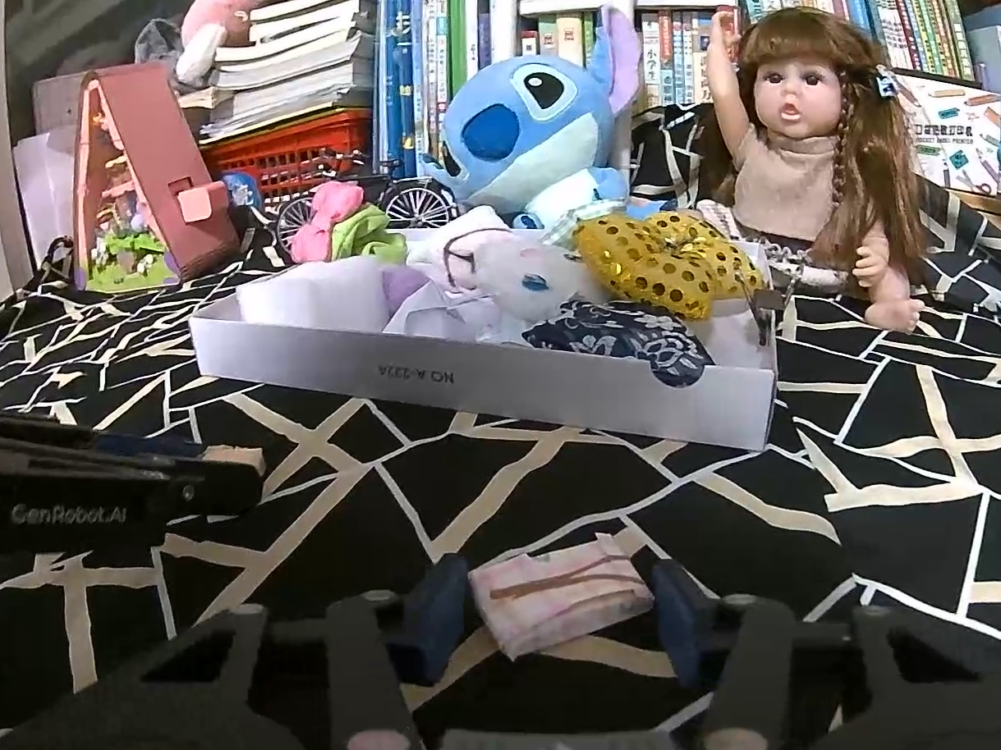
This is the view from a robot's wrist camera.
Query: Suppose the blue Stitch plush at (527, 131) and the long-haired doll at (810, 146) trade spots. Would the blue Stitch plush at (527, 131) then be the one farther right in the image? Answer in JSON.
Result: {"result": "yes"}
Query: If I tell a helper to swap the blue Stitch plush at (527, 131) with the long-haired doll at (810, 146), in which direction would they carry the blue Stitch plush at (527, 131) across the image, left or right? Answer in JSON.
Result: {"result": "right"}
